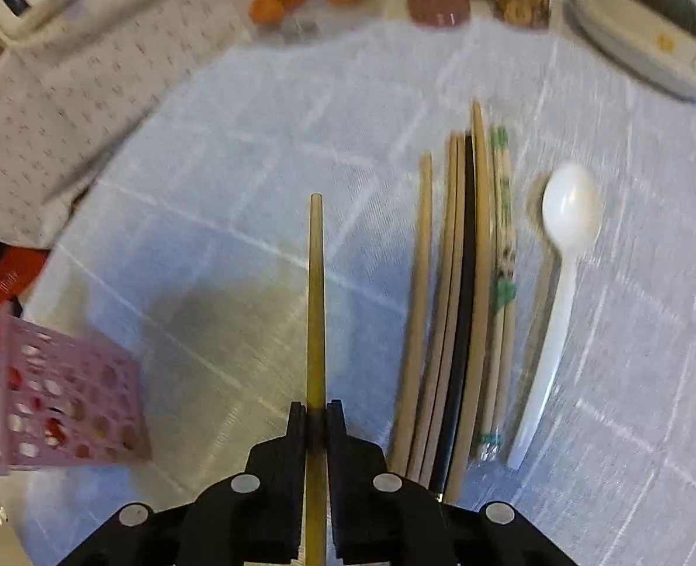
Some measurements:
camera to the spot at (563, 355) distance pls The depth is 0.148 meters.
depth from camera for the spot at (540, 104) I'd estimate 0.203 meters.
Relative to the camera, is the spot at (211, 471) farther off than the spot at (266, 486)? yes
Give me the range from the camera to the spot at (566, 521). Approximately 0.118 meters.
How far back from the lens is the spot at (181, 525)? Approximately 0.060 meters.
